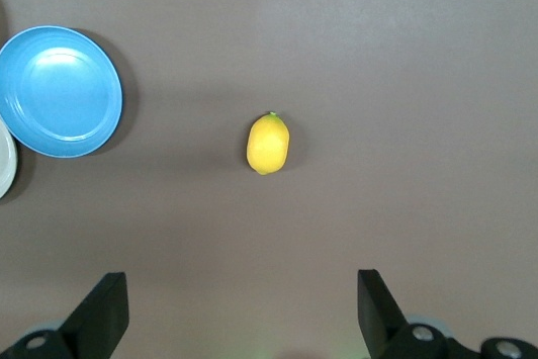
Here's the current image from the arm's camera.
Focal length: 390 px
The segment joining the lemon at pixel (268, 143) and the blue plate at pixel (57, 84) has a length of 13.5 inches.
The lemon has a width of 2.3 inches.
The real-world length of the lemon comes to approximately 3.3 inches.
